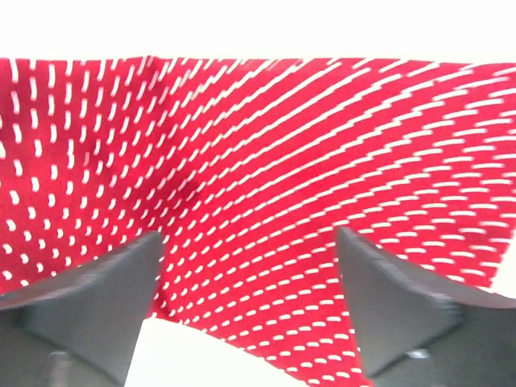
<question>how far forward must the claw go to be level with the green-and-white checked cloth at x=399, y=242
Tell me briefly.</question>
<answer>I'd need a view that shows the green-and-white checked cloth, and this one doesn't.</answer>
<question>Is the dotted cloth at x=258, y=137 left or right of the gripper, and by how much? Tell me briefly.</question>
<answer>Should be 5 millimetres right.</answer>
